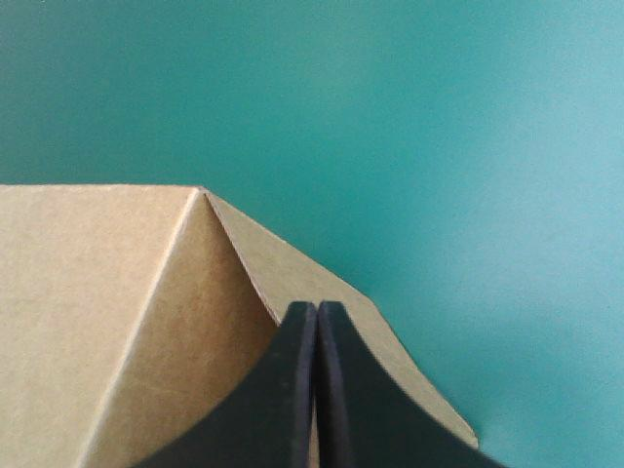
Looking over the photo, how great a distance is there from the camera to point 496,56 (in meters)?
0.30

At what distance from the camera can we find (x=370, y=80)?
32.7cm

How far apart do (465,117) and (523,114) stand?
0.105 feet

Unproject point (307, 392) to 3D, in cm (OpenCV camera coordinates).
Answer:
(-0.1, 3.1, 8.3)

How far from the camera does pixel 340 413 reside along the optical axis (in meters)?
0.07

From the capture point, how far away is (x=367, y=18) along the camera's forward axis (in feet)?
1.10

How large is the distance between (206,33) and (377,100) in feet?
0.50

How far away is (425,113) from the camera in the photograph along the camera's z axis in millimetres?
309

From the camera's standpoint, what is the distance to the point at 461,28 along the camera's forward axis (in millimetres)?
310

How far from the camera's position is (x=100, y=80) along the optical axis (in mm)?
407

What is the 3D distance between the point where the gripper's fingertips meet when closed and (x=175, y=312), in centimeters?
4.0

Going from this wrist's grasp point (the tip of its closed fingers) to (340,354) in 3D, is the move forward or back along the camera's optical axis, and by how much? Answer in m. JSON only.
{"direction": "back", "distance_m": 0.030}

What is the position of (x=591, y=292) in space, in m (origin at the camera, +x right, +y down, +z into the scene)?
(0.146, 0.043, 0.253)

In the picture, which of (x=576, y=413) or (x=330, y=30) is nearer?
(x=576, y=413)

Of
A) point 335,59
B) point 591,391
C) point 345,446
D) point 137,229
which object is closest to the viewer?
point 345,446

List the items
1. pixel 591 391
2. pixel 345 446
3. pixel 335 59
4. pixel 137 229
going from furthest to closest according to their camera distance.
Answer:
pixel 335 59
pixel 591 391
pixel 137 229
pixel 345 446

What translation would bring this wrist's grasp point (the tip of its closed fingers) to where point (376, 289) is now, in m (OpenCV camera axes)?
(0.040, 0.016, 0.177)

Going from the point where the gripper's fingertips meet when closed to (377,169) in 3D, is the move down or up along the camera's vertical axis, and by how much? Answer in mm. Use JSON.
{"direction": "up", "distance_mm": 60}

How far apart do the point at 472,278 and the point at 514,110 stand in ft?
0.34

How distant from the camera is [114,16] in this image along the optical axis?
0.41 meters

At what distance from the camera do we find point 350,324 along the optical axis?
10.6 centimetres

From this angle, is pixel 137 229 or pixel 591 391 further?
pixel 591 391

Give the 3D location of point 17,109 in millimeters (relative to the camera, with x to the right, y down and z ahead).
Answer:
(-264, -92, 438)

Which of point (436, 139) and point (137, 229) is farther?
point (436, 139)

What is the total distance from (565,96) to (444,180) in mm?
81

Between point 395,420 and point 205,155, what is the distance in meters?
0.31
